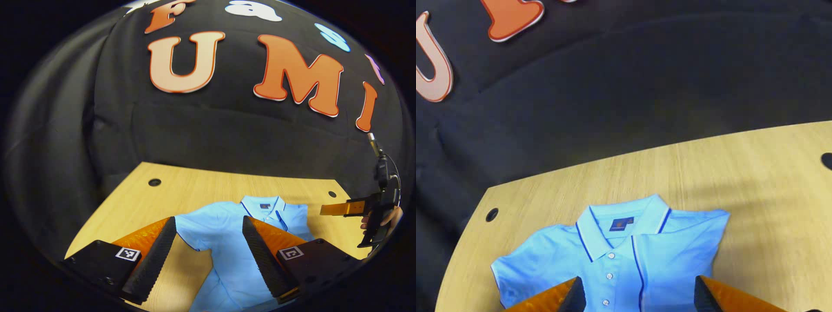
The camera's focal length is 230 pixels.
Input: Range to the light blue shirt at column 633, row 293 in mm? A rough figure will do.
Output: 233 mm
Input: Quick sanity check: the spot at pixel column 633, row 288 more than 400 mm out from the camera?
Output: nope
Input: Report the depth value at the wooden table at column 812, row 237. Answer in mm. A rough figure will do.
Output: 196 mm
